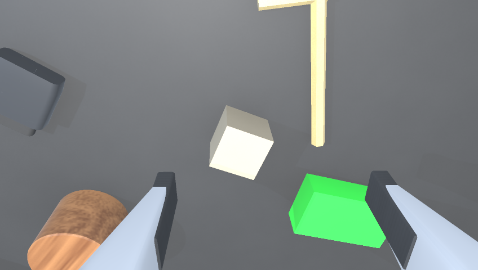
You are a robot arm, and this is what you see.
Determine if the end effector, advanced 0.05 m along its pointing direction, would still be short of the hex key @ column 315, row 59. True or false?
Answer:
False.
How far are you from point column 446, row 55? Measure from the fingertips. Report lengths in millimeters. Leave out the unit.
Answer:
107
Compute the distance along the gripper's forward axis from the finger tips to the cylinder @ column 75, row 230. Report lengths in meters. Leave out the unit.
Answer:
0.007
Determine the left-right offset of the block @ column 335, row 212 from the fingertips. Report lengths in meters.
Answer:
right: 0.039
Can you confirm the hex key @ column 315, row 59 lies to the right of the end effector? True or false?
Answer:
True.
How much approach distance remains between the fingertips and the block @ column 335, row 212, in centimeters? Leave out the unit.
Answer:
2.3
